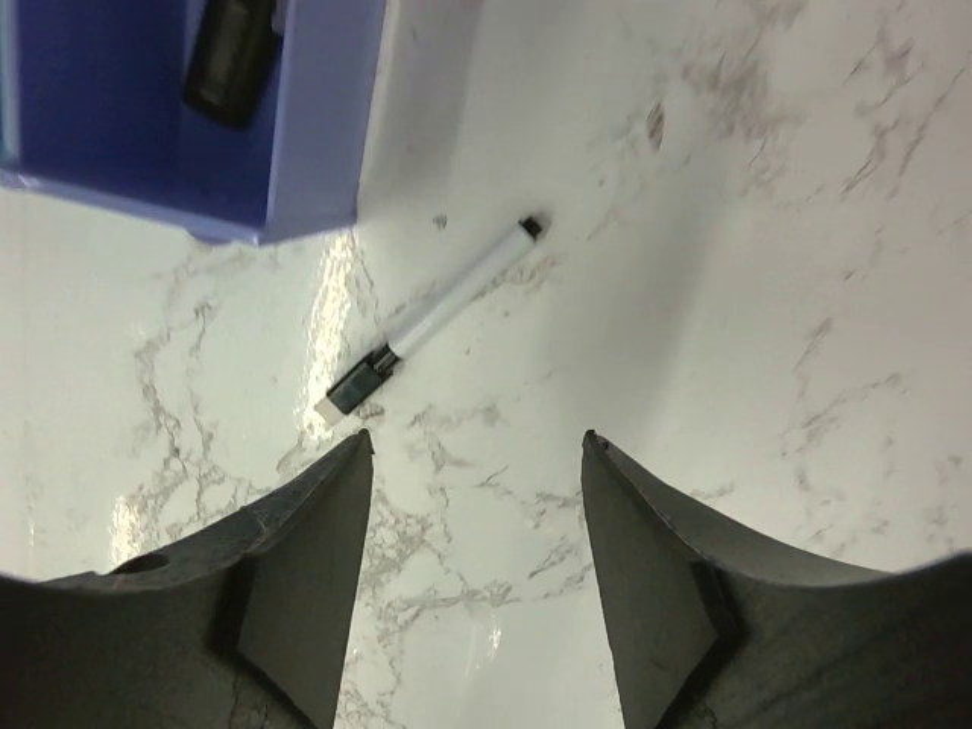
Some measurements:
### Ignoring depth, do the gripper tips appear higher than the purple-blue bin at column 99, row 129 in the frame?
no

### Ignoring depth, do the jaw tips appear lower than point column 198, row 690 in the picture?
no

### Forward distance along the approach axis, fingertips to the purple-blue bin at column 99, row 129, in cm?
9.1

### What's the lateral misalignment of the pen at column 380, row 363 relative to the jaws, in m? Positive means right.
-0.037

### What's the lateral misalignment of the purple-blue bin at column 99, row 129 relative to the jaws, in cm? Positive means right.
-11.5

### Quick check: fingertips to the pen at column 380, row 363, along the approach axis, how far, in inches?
2.7

